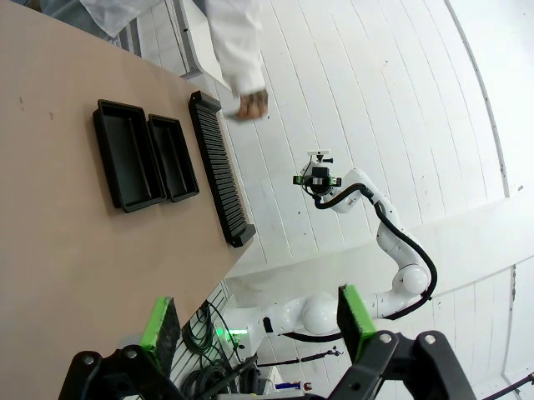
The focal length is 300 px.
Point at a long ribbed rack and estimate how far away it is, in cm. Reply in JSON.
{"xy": [219, 167], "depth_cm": 91.6}
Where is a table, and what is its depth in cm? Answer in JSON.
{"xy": [50, 251], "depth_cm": 29.7}
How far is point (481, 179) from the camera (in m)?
1.735
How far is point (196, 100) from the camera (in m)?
0.839
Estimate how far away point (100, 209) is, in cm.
40.7
